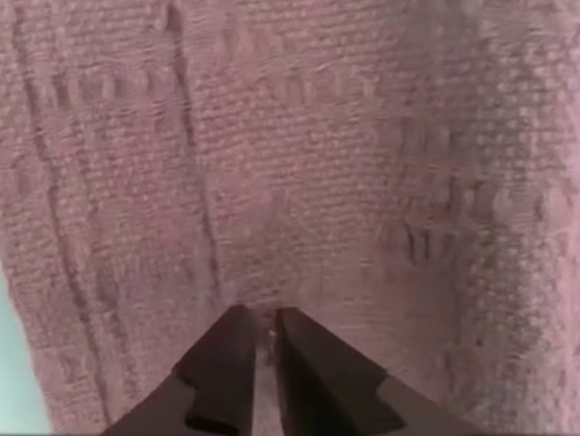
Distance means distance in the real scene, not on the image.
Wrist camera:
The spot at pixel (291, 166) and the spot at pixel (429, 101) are 31 mm apart.
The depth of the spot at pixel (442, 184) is 119 mm.
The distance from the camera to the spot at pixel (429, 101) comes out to 115 mm.
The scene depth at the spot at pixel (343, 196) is 123 mm.
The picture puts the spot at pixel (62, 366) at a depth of 117 mm.
